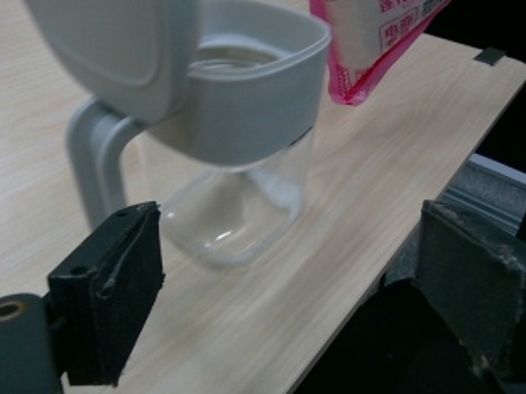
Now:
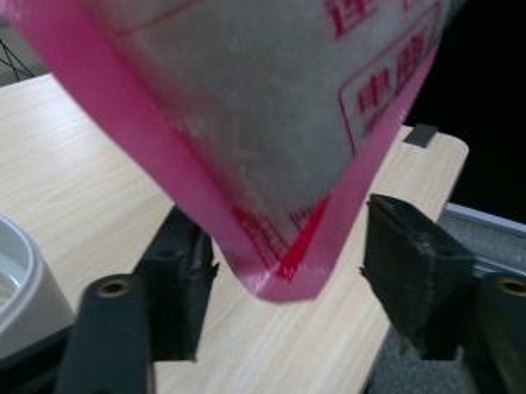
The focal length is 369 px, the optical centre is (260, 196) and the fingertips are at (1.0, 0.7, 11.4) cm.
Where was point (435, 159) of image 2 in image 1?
[499, 76]
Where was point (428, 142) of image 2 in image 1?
[496, 62]
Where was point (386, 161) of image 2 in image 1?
[456, 71]
